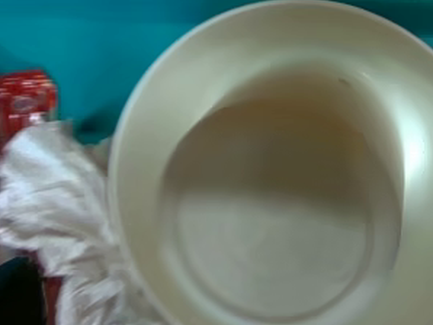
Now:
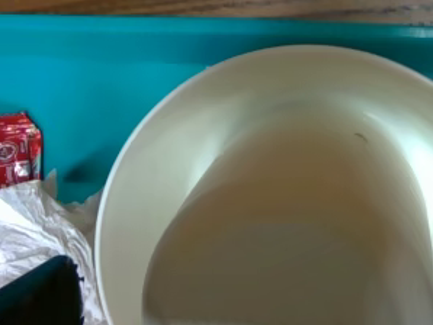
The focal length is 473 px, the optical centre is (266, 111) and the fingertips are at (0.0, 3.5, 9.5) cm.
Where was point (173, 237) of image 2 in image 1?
[180, 155]
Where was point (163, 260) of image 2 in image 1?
[173, 166]
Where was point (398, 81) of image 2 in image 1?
[380, 33]
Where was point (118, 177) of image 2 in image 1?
[133, 113]
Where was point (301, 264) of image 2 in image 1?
[288, 165]
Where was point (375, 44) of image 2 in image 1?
[361, 1]
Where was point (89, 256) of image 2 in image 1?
[103, 185]
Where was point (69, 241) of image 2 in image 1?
[85, 175]
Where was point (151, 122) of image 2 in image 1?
[163, 64]
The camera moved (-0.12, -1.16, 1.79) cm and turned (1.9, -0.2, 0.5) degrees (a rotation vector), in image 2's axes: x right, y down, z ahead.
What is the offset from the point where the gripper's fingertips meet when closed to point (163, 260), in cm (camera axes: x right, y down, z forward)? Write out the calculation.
Match in image 1: (173, 166)
Lens distortion: small
Without the rotation = (173, 166) rotated by (-1.9, 0.2, -0.5) degrees = (175, 183)
Shift in y = 183 - 260 = -77 px
Pixels from centre = 183 - 111 = 72 px
Depth = (focal length × move down - pixels from centre × move ahead) / shift = (473 × (-1.16) - 72 × 1.79) / (-77) = (-548.68 - 128.88) / (-77) = -677.56 / (-77) = 8.8 cm
Right of the camera = (x - centre x) × depth / focal length = (163 - 266) × 8.8 / 473 = -1.9 cm
Down from the camera = (y - centre y) × depth / focal length = (260 - 111) × 8.8 / 473 = 2.8 cm
Offset = (right, down, depth) - fingertips = (-1.9, 2.8, 8.8) - (0.0, 3.5, 9.5) = (-1.9, -0.7, -0.7) cm
Between the fingers? yes
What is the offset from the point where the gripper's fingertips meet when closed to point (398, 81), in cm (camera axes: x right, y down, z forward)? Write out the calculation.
Match in image 1: (380, 33)
Lens distortion: small
Without the rotation = (380, 33) rotated by (-1.9, 0.2, -0.5) degrees = (381, 48)
Shift in y = 48 - 81 = -33 px
Pixels from centre = 48 - 111 = -63 px
Depth = (focal length × move down - pixels from centre × move ahead) / shift = (473 × (-1.16) - (-63) × 1.79) / (-33) = (-548.68 - (-112.77)) / (-33) = -435.91 / (-33) = 13.2 cm
Right of the camera = (x - centre x) × depth / focal length = (398 - 266) × 13.2 / 473 = 3.7 cm
Down from the camera = (y - centre y) × depth / focal length = (81 - 111) × 13.2 / 473 = -0.8 cm
Offset = (right, down, depth) - fingertips = (3.7, -0.8, 13.2) - (0.0, 3.5, 9.5) = (3.7, -4.3, 3.7) cm
Between the fingers? no
